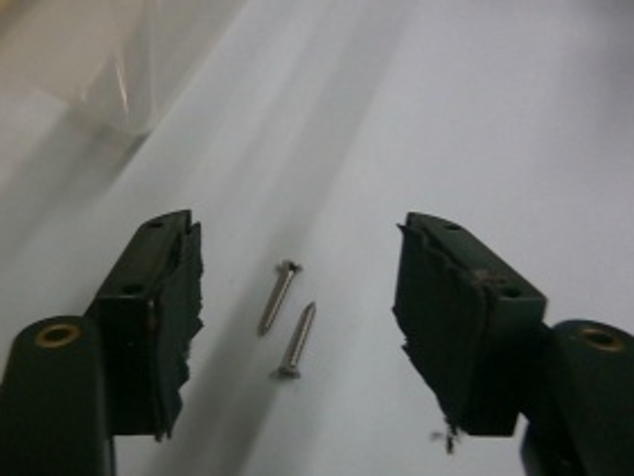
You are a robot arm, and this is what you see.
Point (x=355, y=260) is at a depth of 0.168 metres.
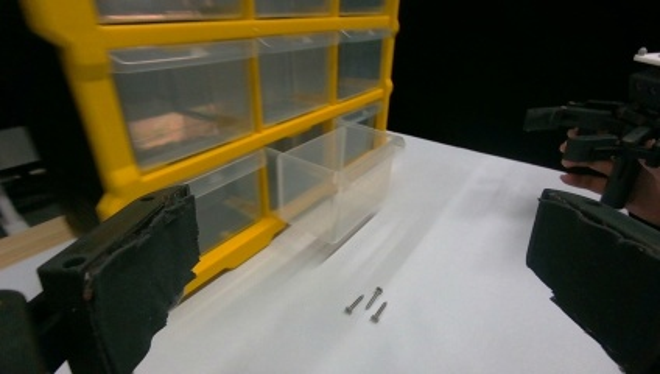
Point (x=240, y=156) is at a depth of 0.303 metres.
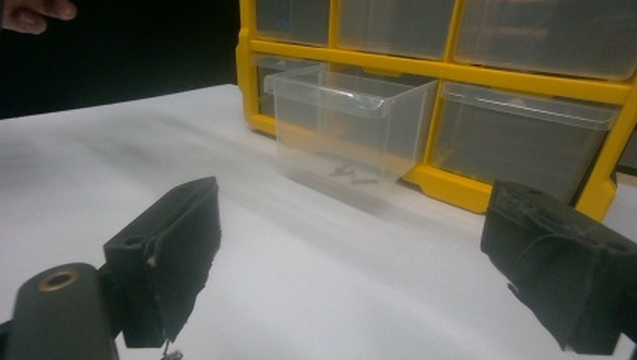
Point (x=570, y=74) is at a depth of 0.224 metres.
